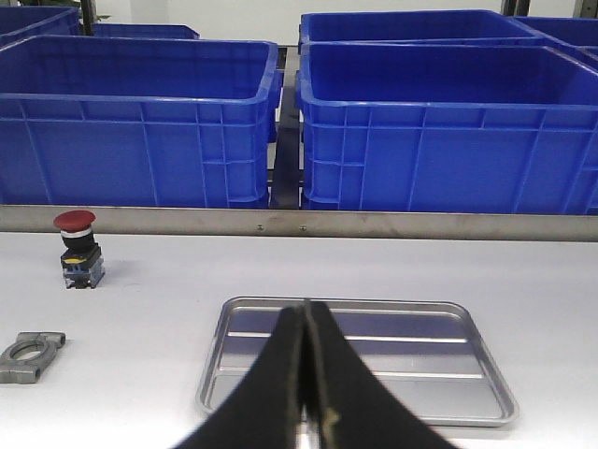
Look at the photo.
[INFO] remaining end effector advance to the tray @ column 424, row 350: 22.9 centimetres.
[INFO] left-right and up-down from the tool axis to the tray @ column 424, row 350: Right 10.8 centimetres / down 17.7 centimetres.
